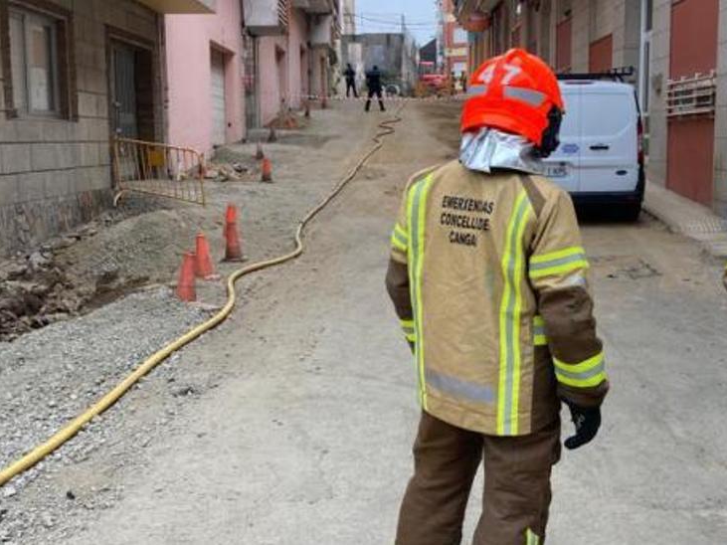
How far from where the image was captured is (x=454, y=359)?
300cm

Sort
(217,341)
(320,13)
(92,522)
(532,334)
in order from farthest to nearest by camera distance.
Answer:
(320,13), (217,341), (92,522), (532,334)

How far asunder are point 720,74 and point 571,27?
442 inches

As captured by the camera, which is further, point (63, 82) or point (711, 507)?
point (63, 82)

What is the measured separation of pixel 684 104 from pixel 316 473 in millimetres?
11698

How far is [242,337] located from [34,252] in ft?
13.9

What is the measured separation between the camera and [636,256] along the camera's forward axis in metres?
10.8

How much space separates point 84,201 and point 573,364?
411 inches

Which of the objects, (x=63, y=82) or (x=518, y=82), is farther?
(x=63, y=82)

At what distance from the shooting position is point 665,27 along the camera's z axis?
1547 cm

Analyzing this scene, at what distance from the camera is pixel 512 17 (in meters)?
35.7

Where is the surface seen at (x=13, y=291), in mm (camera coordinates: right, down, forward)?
(-3108, 172, 9025)

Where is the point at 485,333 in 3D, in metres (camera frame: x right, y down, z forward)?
(0.35, 0.18, 2.92)

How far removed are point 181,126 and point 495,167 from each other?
1490cm

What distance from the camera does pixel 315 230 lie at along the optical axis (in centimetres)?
1265

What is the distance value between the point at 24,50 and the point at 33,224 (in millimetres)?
1899

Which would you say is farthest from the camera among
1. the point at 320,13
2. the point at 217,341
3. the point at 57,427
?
the point at 320,13

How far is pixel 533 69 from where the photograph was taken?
2926 millimetres

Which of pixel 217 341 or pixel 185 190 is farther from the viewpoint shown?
pixel 185 190

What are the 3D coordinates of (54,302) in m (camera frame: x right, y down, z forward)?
(-2.77, 0.27, 9.11)

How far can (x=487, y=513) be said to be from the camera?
9.69 ft

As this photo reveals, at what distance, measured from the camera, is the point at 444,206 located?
3.00m

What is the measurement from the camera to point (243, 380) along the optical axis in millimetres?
6141
